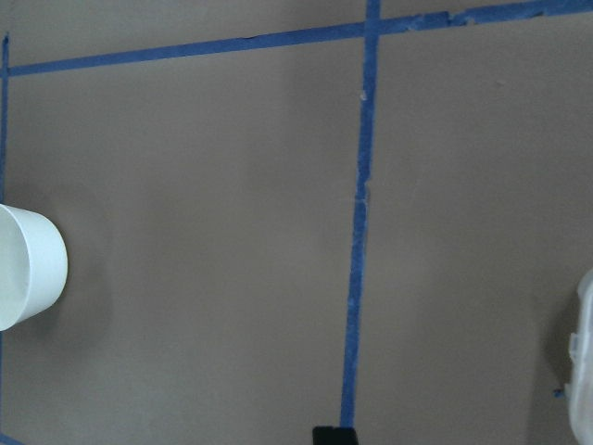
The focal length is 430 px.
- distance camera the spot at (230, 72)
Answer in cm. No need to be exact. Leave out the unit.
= 34
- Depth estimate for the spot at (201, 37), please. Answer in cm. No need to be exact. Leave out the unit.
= 35
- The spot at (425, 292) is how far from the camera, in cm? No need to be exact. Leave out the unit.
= 29
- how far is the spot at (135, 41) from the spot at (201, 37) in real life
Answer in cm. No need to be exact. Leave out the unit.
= 7
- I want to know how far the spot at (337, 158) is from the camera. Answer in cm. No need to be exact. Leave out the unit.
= 31
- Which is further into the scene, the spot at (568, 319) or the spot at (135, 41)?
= spot at (135, 41)
